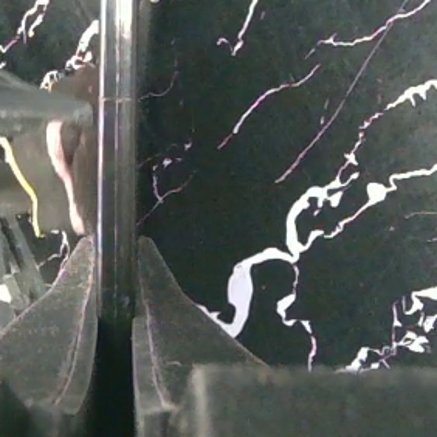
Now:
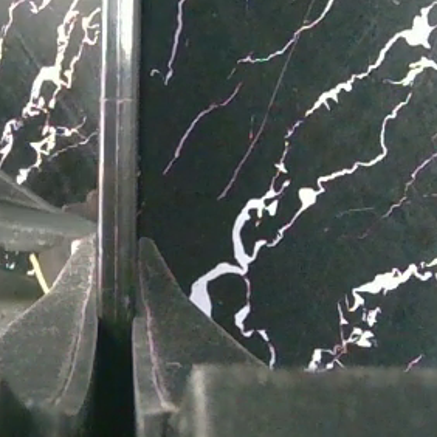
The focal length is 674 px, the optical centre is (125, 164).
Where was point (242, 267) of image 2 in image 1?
[293, 255]
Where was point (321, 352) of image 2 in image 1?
[368, 351]
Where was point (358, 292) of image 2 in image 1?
[418, 296]
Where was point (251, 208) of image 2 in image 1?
[312, 196]
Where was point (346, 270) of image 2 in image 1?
[407, 272]
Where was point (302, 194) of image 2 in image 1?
[371, 189]
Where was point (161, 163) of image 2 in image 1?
[216, 138]
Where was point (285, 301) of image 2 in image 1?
[336, 295]
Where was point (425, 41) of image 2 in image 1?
out of view
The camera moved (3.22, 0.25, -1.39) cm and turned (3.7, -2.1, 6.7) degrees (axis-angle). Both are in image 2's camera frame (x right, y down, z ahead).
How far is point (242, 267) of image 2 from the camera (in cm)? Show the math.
Match in image 1: (293, 255)
Lens distortion: small
Corrected for the turn = (293, 255) rotated by (-3.7, 2.1, -6.7) degrees = (334, 279)
Disparity in x = 334 - 242 = 92 px
Pixels from centre = 334 - 125 = 209 px
Depth = (focal length * move right - pixels from centre * move ahead) / disparity = (674 * 3.22 - 209 * (-1.39)) / 92 = (2170.28 - (-290.51)) / 92 = 2460.79 / 92 = 26.7 cm
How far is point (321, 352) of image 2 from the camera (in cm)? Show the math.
Match in image 1: (368, 351)
Lens distortion: small
Corrected for the turn = (368, 351) rotated by (-3.7, 2.1, -6.7) degrees = (425, 369)
Disparity in x = 425 - 321 = 104 px
Pixels from centre = 425 - 125 = 300 px
Depth = (focal length * move right - pixels from centre * move ahead) / disparity = (674 * 3.22 - 300 * (-1.39)) / 104 = (2170.28 - (-417)) / 104 = 2587.28 / 104 = 24.9 cm
